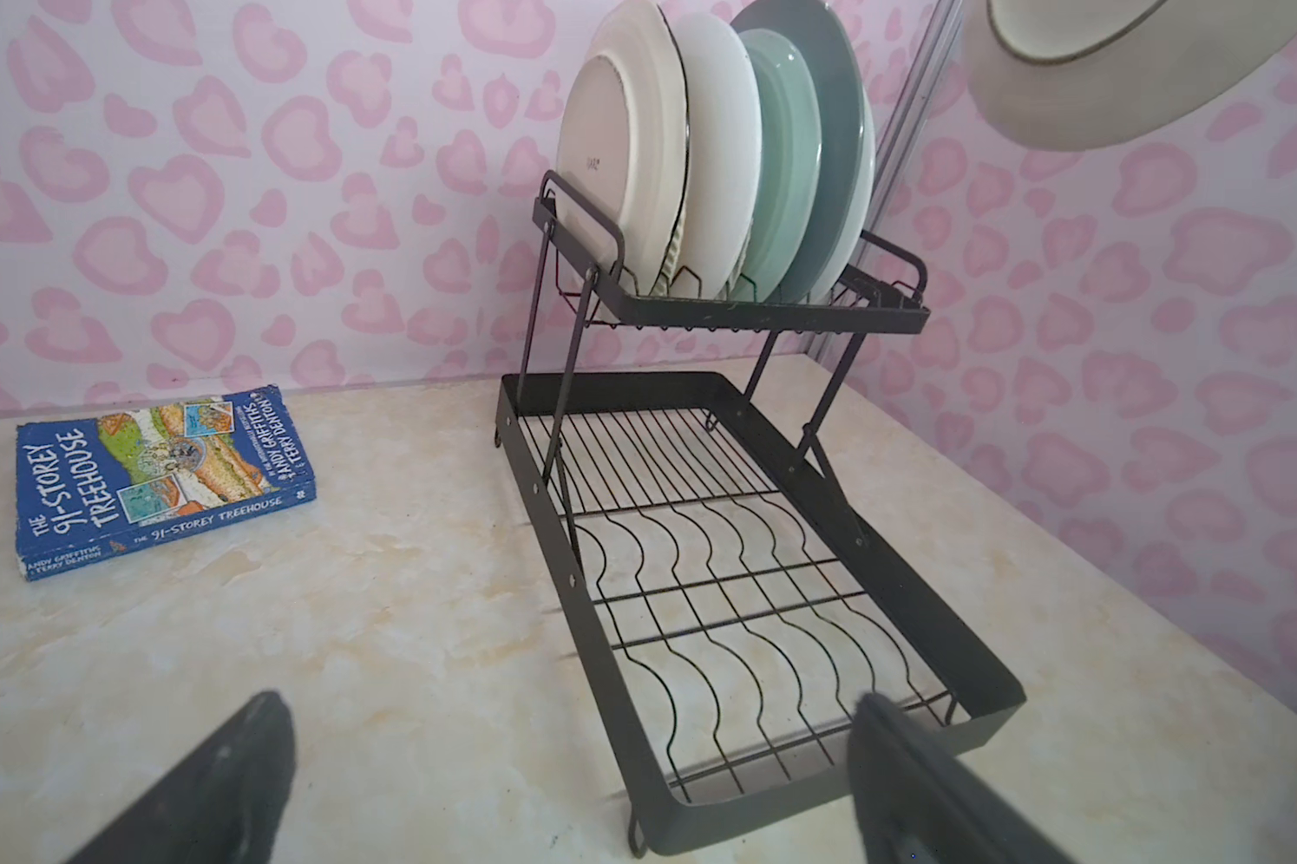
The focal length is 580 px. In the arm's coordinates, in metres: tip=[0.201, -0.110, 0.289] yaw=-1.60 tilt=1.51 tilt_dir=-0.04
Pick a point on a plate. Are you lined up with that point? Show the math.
Plate: at (790, 121)
Going straight down, the gripper lands: below the picture
Offset right in the picture ≈ 0.134 m
Offset up in the picture ≈ 0.334 m
Picture right, in the arm's axes = (cos(yaw), sin(yaw)) = (cos(-1.60), sin(-1.60)) = (-0.029, -1.000)
Picture up, in the arm's axes = (-sin(yaw), cos(yaw)) = (1.000, -0.029)
Move = offset right · picture right + offset up · picture up = 0.134 · (-0.029, -1.000) + 0.334 · (1.000, -0.029) = (0.330, -0.144) m
New position = tip + move = (0.201, -0.110) + (0.330, -0.144) = (0.531, -0.254) m
Distance to move = √(0.330² + (-0.144)²) = 0.360 m
Lined up (within 0.02 m)? 0.360 ≥ 0.02, so no
